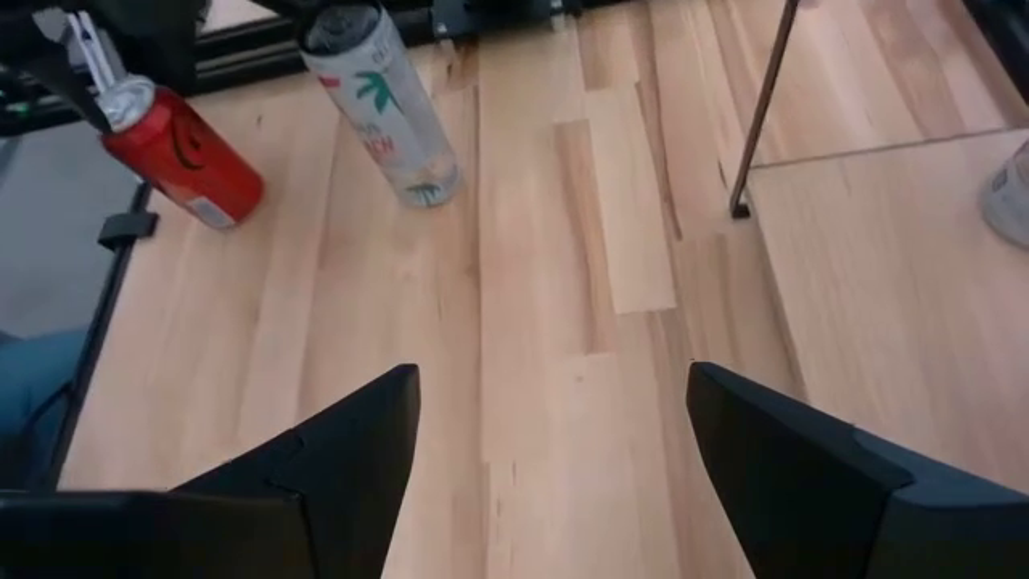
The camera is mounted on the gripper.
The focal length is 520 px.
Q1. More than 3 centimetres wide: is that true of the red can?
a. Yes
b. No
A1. a

